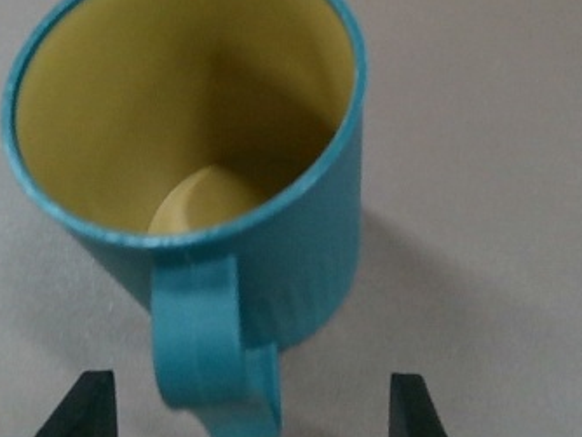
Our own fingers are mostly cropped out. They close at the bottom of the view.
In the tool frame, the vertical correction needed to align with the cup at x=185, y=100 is 81 millimetres up.
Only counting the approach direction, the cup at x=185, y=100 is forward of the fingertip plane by 56 millimetres.
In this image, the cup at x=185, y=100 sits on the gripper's left.
